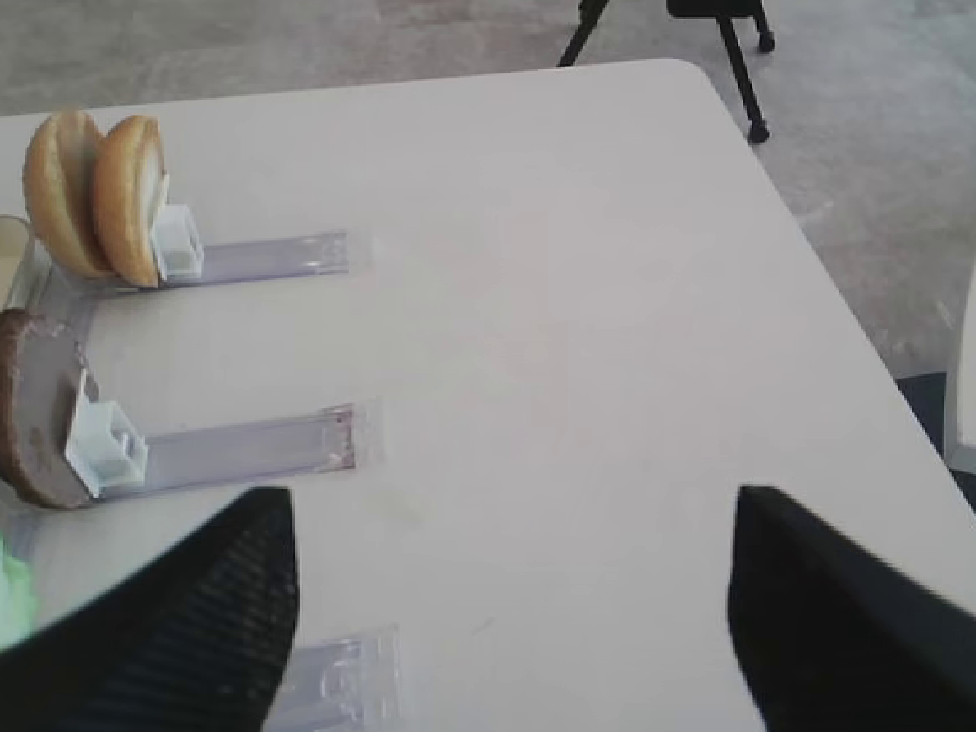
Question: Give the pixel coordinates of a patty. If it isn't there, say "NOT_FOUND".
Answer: (22,430)

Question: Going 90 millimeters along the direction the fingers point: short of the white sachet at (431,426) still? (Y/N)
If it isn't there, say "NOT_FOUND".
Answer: NOT_FOUND

